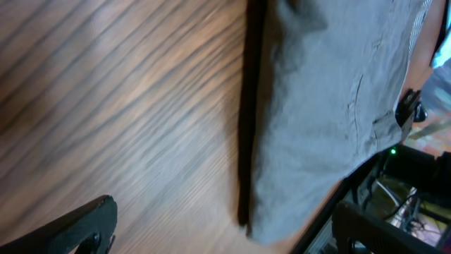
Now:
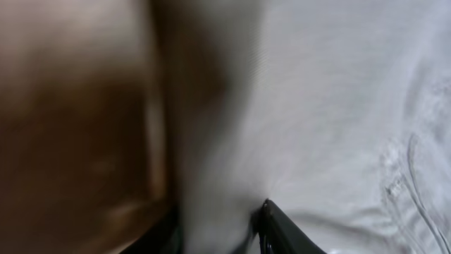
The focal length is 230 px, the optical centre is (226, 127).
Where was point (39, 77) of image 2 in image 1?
out of view
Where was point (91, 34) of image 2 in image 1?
out of view
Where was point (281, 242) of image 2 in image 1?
on the gripper
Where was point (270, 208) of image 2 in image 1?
on the gripper
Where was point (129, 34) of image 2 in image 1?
out of view
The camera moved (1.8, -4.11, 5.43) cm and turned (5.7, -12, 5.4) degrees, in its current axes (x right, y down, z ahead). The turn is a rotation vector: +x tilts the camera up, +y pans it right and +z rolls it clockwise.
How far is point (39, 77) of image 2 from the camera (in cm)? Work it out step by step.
In image 1: out of view, so can't triangulate
Depth ≈ 7.1 cm
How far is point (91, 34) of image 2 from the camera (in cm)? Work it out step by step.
In image 1: out of view, so can't triangulate
Depth ≈ 7.6 cm
